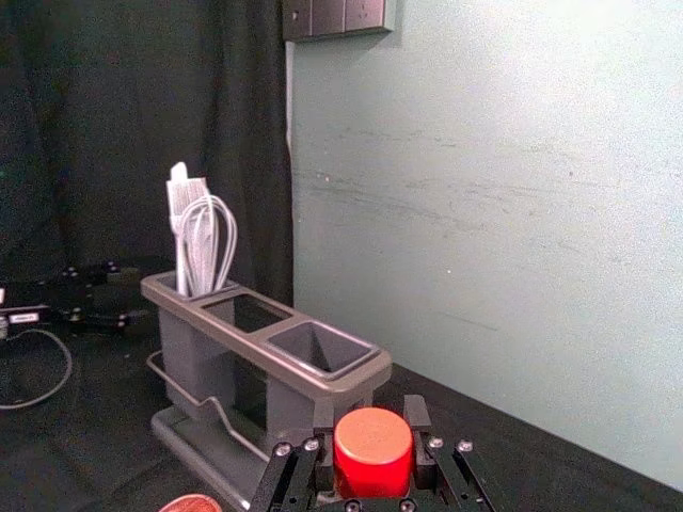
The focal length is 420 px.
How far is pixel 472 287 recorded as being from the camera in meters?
0.78

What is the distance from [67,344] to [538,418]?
759 millimetres

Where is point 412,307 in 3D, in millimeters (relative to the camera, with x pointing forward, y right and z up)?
(869, 148, -105)

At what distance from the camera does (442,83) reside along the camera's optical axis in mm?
731

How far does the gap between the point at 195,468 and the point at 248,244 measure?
0.70 metres

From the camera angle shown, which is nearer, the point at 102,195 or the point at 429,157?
the point at 429,157

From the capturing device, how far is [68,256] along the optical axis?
819 millimetres

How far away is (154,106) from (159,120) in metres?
0.03

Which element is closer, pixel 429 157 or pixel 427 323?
pixel 429 157

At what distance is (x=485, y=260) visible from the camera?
2.458 feet

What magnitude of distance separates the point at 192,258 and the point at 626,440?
0.71 m

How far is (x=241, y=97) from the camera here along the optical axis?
2.969 feet

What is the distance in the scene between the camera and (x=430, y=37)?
0.73 m

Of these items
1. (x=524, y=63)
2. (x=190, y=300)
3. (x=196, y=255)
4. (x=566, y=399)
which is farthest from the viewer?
(x=566, y=399)

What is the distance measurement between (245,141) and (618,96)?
2.287ft

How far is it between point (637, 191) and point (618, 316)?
0.19 meters

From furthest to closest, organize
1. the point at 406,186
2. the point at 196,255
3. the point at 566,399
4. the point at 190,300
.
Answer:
the point at 406,186 > the point at 566,399 > the point at 196,255 > the point at 190,300

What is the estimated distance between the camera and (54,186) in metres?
0.77

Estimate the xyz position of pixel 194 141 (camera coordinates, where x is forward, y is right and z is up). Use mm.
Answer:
(892, -311, 247)

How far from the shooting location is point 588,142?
0.61m

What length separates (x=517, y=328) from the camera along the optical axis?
73.7 cm

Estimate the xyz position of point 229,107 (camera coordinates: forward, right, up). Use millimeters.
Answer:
(903, -239, 324)

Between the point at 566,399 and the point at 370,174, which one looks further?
the point at 370,174
